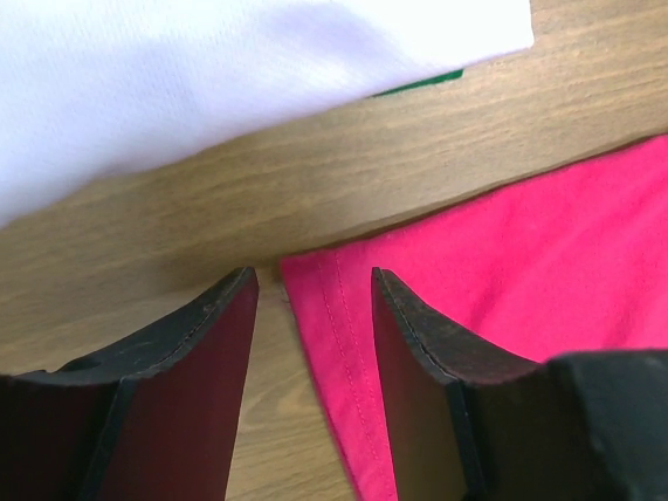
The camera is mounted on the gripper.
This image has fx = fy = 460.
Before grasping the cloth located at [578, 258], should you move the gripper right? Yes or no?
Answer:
Yes.
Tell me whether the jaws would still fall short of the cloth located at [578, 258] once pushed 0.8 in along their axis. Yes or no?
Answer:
Yes.
